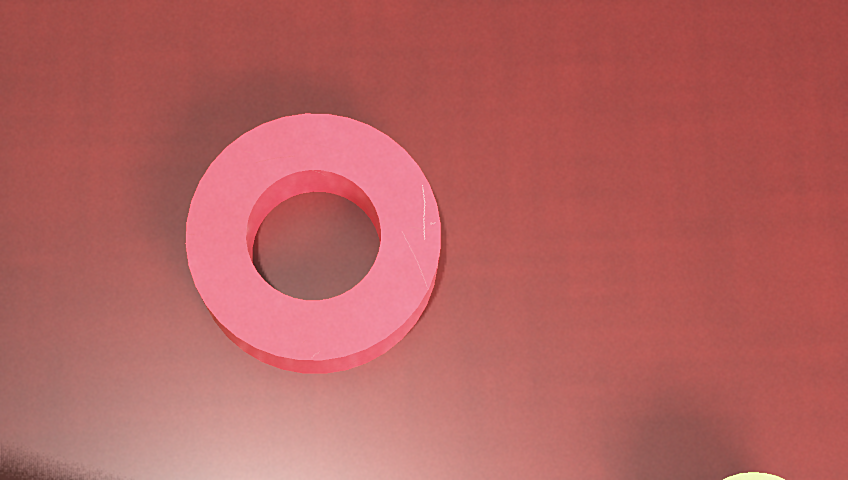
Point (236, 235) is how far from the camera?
Depth: 38.1 centimetres.

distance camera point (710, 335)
It's roughly 39.7 centimetres from the lens.

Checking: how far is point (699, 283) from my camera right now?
Maybe 40.1 centimetres.

